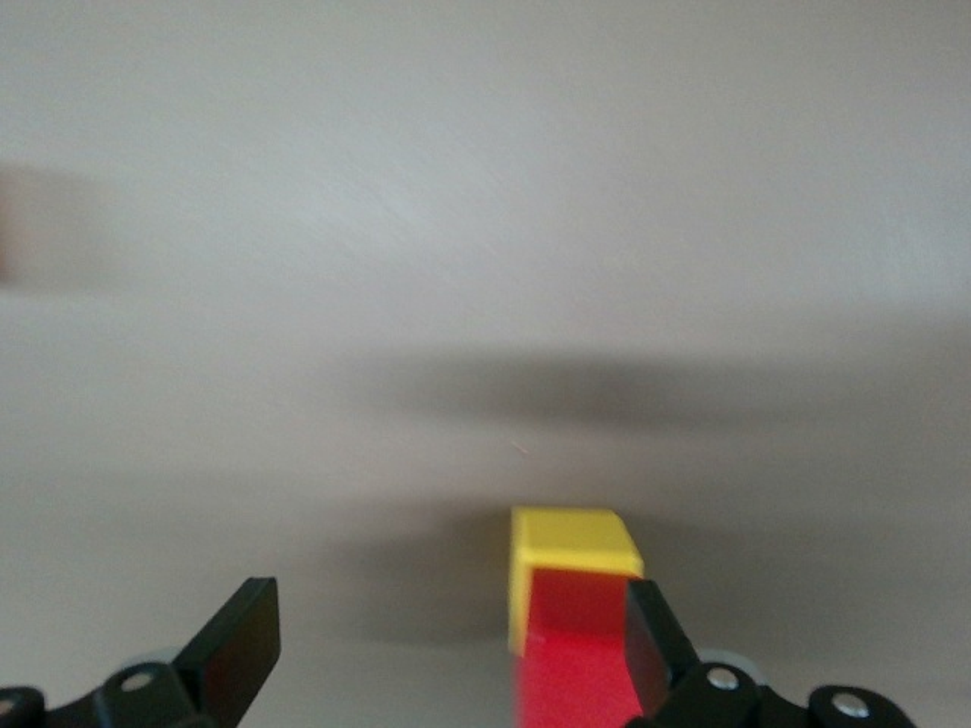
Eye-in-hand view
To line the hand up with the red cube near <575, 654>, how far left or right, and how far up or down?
right 1.6 inches, down 1.7 inches
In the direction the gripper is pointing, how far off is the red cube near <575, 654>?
1.7 inches
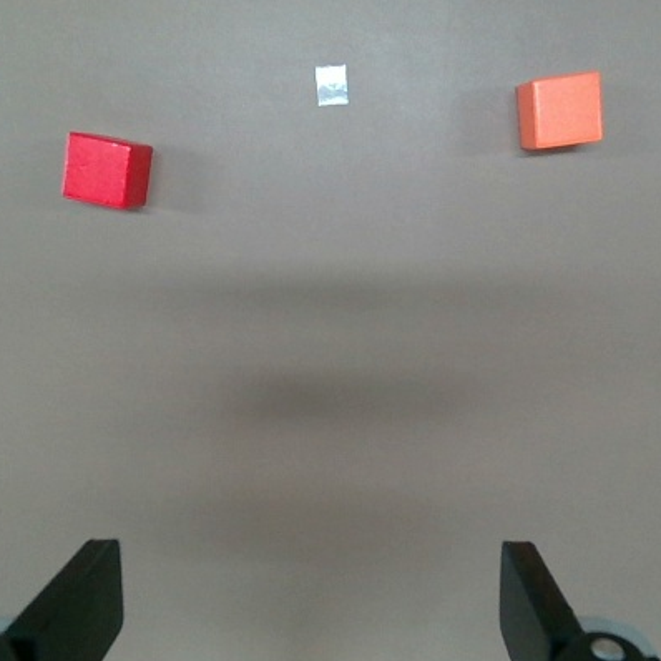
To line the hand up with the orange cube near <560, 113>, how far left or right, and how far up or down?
right 6.4 inches, up 7.1 inches
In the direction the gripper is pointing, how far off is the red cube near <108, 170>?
13.3 inches
